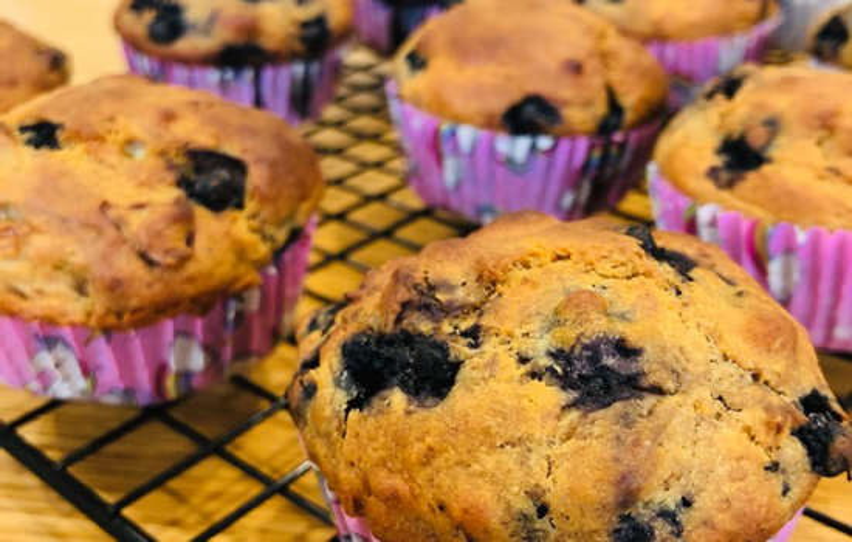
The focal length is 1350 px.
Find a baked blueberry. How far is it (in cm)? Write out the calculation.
Pixel: (398, 367)
Opposite edges: (343, 364), (459, 367)
Apparent size = √((459 - 343)² + (367 - 364)²) = 116 px
Real size ≈ 1.8 cm
Distance = focal length · real size / apparent size = 1350 · 1.8 / 116 = 20.9 cm
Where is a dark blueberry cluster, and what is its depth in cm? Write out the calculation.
Pixel: (597, 372)
Opposite edges: (532, 369), (662, 391)
Apparent size = √((662 - 532)² + (391 - 369)²) = 132 px
Real size ≈ 2.0 cm
Distance = focal length · real size / apparent size = 1350 · 2.0 / 132 = 20.5 cm
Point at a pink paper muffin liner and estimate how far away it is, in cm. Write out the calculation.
Pixel: (518, 166)
Opposite edges: (406, 154), (642, 175)
Apparent size = √((642 - 406)² + (175 - 154)²) = 237 px
Real size ≈ 5.5 cm
Distance = focal length · real size / apparent size = 1350 · 5.5 / 237 = 31.3 cm
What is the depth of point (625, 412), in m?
0.198
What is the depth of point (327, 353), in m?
0.219
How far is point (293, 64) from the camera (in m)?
0.368
